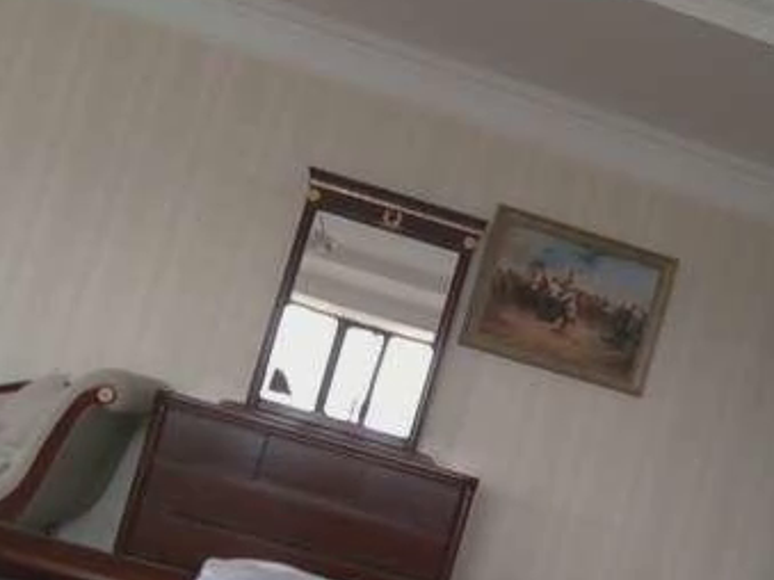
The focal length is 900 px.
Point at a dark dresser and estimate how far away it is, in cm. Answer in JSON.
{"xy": [236, 482], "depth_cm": 312.1}
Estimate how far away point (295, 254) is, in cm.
357.6
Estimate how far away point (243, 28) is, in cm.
362.2
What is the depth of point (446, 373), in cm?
371.2
